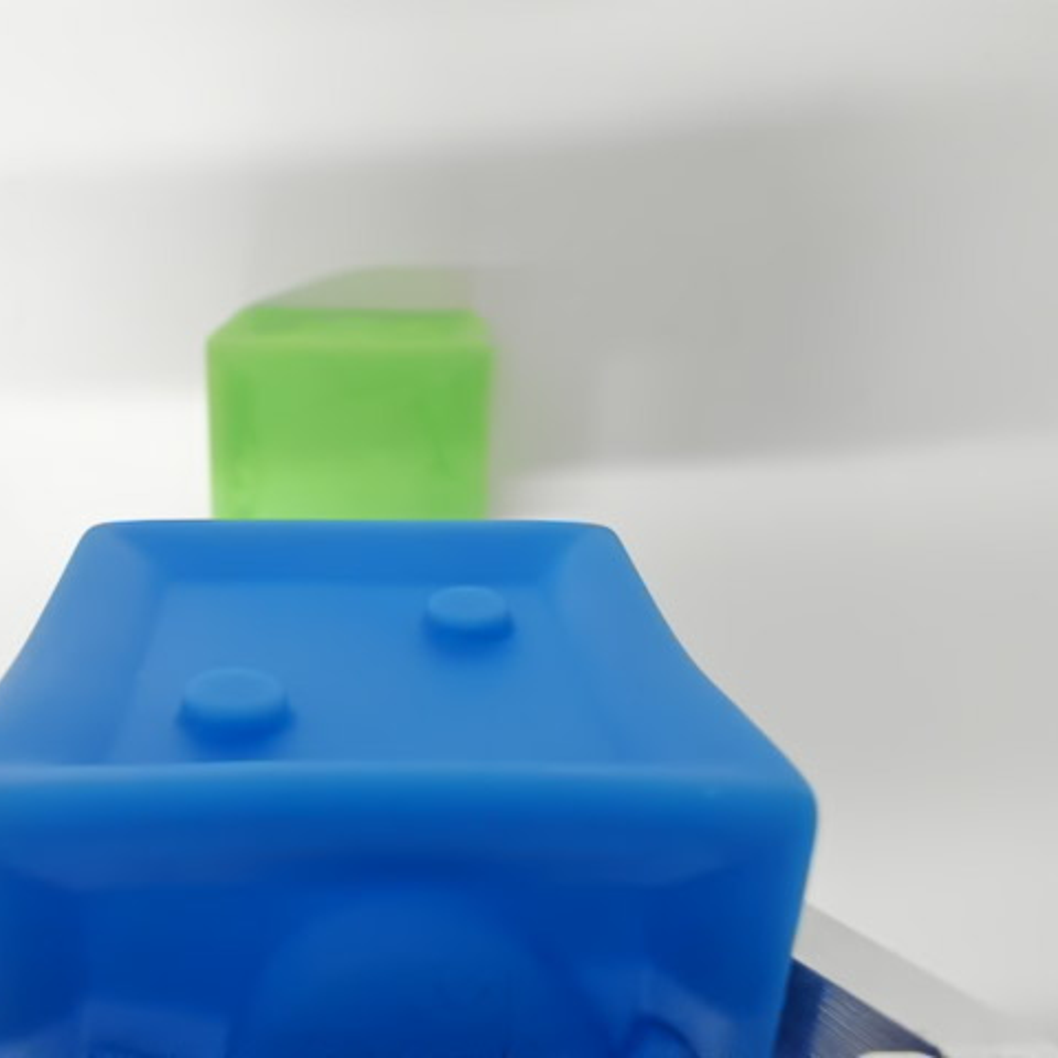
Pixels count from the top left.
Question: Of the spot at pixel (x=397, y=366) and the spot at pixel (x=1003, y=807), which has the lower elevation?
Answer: the spot at pixel (x=1003, y=807)

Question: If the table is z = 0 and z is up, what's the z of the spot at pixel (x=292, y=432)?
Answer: around 5.0 cm

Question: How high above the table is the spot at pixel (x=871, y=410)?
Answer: around 0.0 cm

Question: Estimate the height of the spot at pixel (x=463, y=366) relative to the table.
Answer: around 5.2 cm

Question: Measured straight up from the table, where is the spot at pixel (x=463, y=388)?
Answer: around 5.1 cm

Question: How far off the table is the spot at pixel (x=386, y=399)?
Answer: around 5.1 cm

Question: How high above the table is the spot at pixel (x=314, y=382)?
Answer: around 5.1 cm

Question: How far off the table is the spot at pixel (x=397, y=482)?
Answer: around 5.0 cm

